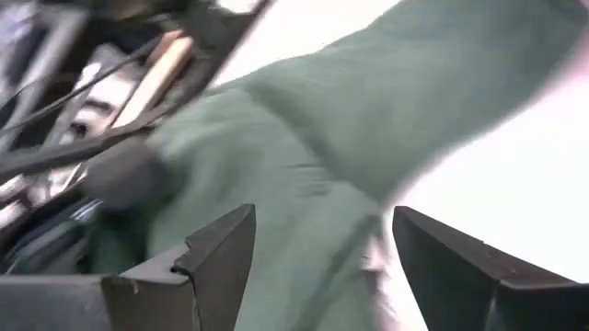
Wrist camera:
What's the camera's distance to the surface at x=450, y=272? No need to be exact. 7 cm or so.
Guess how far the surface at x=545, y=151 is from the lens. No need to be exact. 16 cm, roughly.
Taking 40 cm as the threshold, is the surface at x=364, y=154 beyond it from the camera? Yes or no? no
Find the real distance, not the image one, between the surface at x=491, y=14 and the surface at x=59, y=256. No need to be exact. 30 cm
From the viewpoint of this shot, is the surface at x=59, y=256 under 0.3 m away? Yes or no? yes
